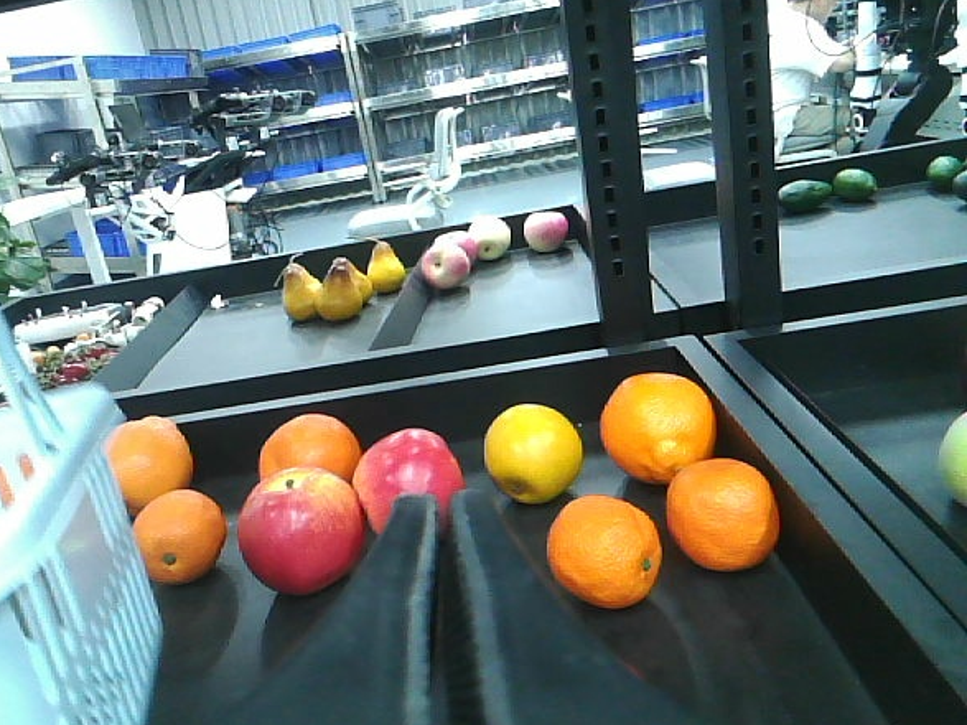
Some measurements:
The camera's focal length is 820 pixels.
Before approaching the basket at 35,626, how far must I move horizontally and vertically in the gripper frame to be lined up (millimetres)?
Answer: 163 mm to the left and 148 mm down
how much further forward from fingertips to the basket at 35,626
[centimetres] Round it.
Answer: about 17 cm
